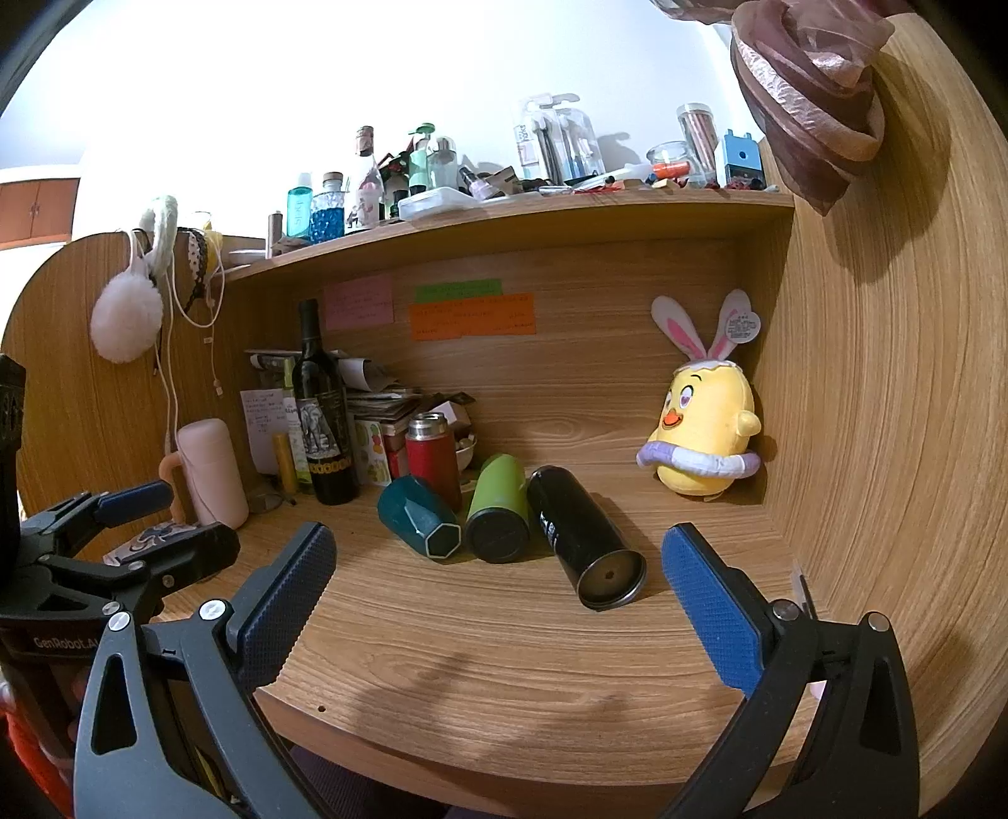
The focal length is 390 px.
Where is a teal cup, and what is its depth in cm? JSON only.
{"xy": [411, 507], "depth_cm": 39.0}
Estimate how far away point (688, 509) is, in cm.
43.3
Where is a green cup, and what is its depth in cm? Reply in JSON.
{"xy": [495, 533], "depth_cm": 36.6}
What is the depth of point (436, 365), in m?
0.631
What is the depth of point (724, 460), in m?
0.375
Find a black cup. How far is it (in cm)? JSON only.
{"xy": [607, 572], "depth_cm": 28.9}
